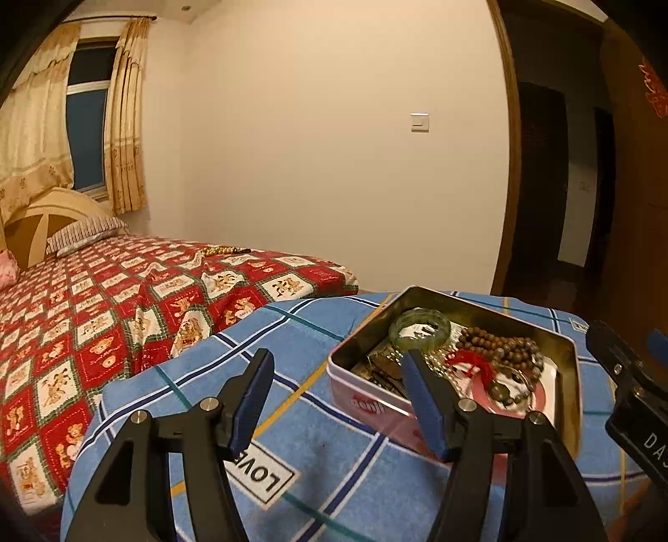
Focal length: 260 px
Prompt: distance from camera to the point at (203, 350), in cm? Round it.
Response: 23 centimetres or so.

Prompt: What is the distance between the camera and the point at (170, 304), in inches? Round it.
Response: The point at (170, 304) sits about 13 inches away.

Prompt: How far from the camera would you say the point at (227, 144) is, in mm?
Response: Close to 1464 millimetres.

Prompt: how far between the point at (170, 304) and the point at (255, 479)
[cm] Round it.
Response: My estimate is 29 centimetres.

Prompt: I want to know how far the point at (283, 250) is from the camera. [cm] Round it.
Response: About 162 centimetres.

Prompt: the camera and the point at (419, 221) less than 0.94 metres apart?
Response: No

